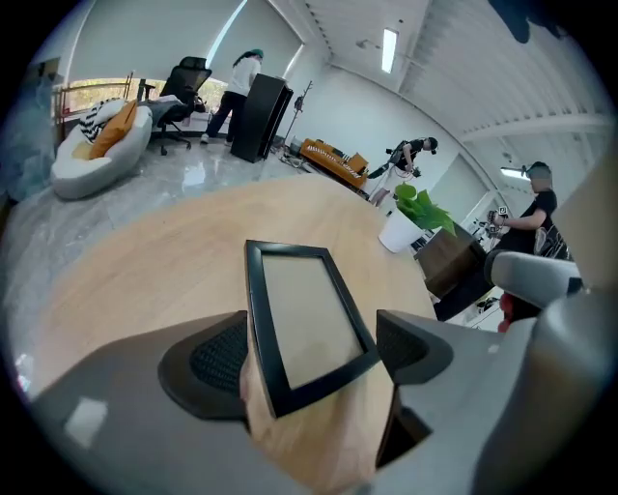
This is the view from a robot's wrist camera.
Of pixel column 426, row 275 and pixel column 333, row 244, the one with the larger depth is pixel column 426, row 275.
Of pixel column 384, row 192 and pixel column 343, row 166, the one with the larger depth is pixel column 343, row 166.
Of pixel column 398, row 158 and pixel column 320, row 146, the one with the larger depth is pixel column 320, row 146.
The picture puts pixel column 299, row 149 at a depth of 3.03 m.
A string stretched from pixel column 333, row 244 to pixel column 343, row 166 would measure 3.34 m.
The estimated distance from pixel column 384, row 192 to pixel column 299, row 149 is 2.19 m.
